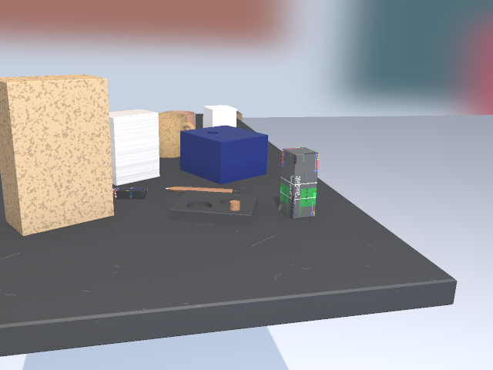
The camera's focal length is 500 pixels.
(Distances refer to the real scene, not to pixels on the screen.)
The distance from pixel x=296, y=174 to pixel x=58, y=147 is 11.4 inches.
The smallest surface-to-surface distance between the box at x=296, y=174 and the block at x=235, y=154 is 5.6 inches.
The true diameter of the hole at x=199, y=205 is 1.3 inches.
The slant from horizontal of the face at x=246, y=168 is 90°.
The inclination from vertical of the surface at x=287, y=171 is 0°.
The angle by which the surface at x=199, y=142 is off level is 90°.
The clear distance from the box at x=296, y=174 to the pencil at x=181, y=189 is 3.2 inches.
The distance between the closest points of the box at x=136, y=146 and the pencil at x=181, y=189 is 2.7 inches.
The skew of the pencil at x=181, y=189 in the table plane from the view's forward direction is 87°.
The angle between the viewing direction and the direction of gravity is 73°.
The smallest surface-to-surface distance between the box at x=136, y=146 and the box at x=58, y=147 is 3.3 inches.
